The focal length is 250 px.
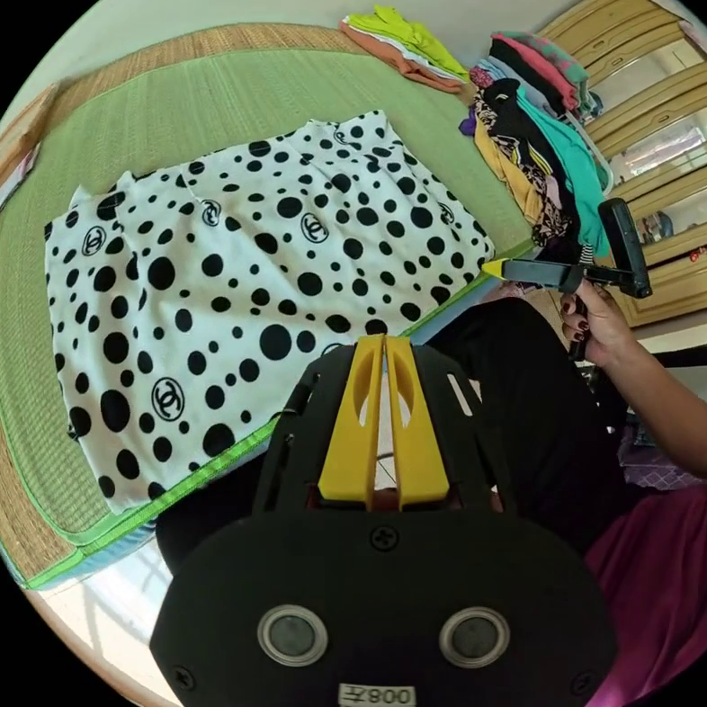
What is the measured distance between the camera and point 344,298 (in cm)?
32.9

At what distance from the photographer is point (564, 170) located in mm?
429

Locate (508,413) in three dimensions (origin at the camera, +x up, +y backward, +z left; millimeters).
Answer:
(-109, -387, -272)

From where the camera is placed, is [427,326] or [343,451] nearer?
[343,451]

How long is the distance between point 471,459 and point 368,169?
0.461 metres

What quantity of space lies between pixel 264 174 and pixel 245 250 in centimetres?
15.0

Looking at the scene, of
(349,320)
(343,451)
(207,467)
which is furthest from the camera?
(349,320)

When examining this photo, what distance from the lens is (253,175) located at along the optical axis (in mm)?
315

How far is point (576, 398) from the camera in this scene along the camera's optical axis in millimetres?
325

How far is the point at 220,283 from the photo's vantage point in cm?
26.6

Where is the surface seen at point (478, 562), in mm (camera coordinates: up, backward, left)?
(-46, -39, -26)

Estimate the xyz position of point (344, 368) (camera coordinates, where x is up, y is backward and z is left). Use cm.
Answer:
(-0.6, -10.3, 0.4)

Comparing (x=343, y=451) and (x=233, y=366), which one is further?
(x=233, y=366)

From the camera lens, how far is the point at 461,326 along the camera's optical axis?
1.596ft

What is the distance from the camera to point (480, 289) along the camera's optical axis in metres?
0.413

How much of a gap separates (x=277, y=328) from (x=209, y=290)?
92 millimetres

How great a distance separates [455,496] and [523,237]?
0.667 m

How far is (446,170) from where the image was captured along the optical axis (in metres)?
0.458

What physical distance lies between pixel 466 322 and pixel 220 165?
1.743ft

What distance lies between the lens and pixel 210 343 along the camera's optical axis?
9.74 inches

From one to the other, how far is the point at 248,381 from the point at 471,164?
715mm

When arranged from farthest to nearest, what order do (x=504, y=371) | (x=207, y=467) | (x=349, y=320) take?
(x=504, y=371) → (x=349, y=320) → (x=207, y=467)

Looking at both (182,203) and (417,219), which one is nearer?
(182,203)
